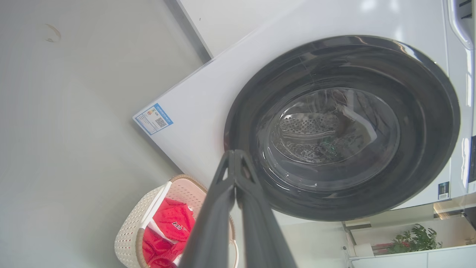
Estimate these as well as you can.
To land on the blue-edged label, should the basket at pixel (182,189) move up or down on screen?
up
width of the blue-edged label less than 40mm? Yes or no?
No
